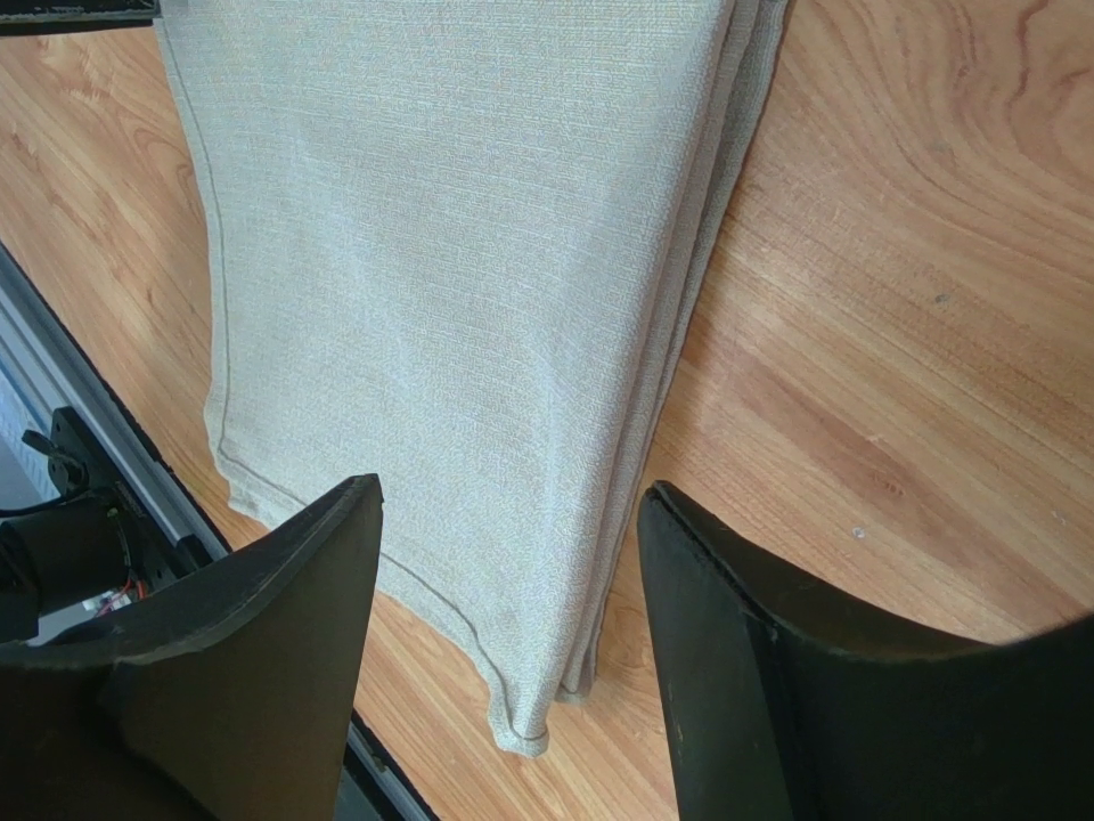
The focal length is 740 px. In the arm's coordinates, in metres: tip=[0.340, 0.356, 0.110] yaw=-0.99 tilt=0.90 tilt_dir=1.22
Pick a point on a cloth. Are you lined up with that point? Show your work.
Cloth: at (468, 155)
Going straight down, the gripper lands at: (692, 413)
Offset right in the picture: about -0.083 m
Offset up in the picture: about 0.081 m
Picture right, in the arm's axes = (cos(yaw), sin(yaw)) = (cos(-0.99), sin(-0.99)) = (0.549, -0.836)
Picture up, in the arm's axes = (-sin(yaw), cos(yaw)) = (0.836, 0.549)
Move = offset right * picture right + offset up * picture up = -0.083 * (0.549, -0.836) + 0.081 * (0.836, 0.549) = (0.022, 0.114) m
New position = tip + move = (0.340, 0.356) + (0.022, 0.114) = (0.362, 0.470) m
Length of the move = sqrt(0.022^2 + 0.114^2) = 0.116 m
Lined up (within 0.02 m)? 0.116 >= 0.02, so no
